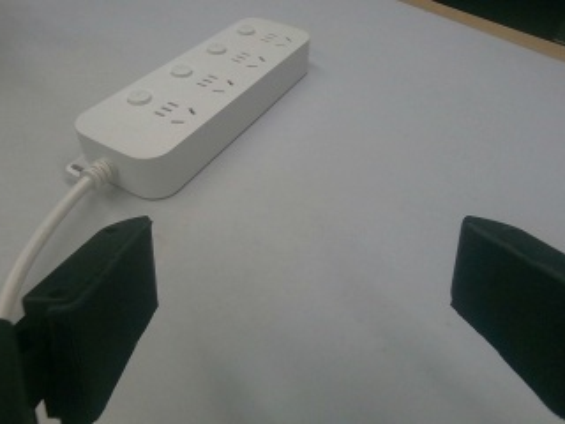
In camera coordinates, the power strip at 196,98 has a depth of 10 inches.
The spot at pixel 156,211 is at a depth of 9 inches.
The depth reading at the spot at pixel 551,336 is 3 inches.
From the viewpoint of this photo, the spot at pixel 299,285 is 8 inches away.
